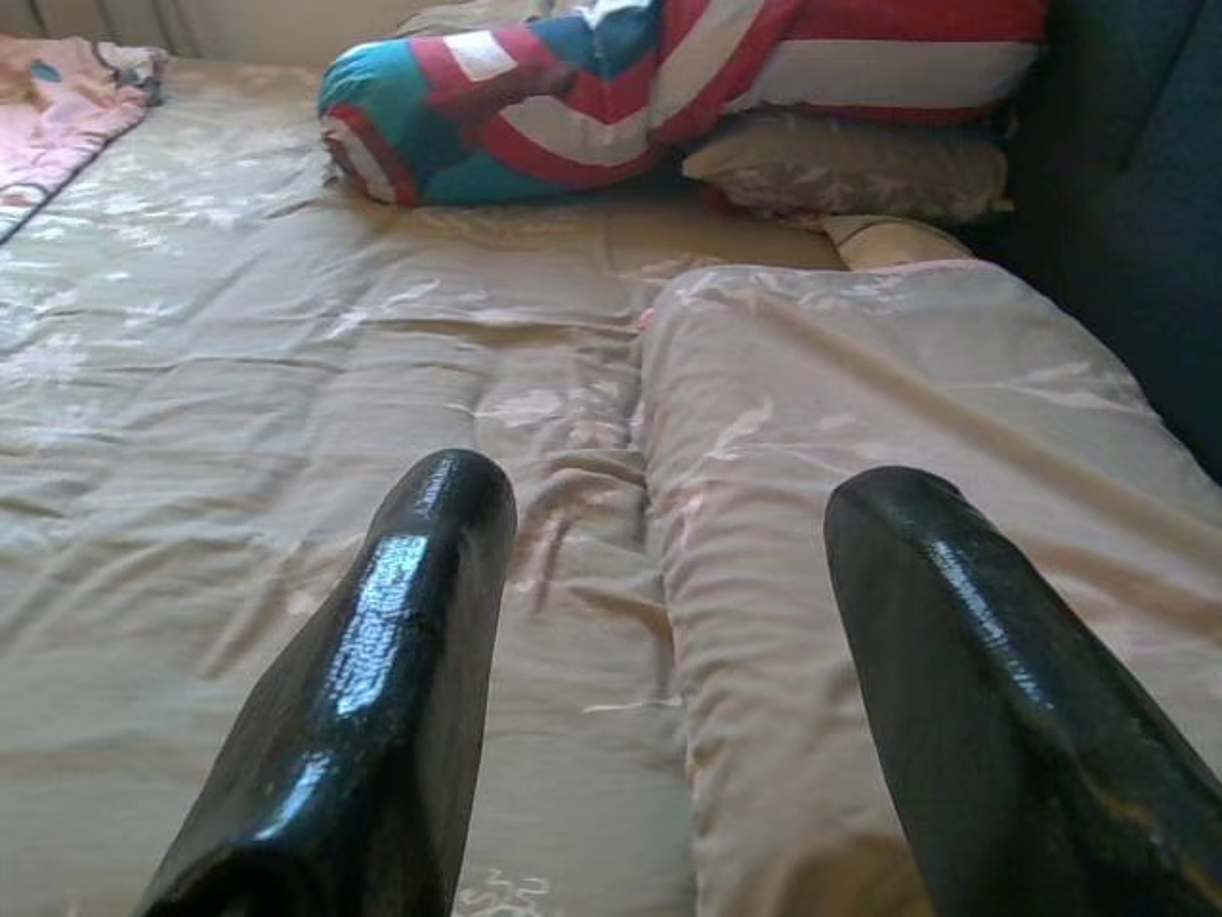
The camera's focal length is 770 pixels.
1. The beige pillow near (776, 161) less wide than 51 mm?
no
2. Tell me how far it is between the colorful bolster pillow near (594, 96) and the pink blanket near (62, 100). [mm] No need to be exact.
804 mm
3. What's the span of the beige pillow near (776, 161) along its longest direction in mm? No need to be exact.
418 mm
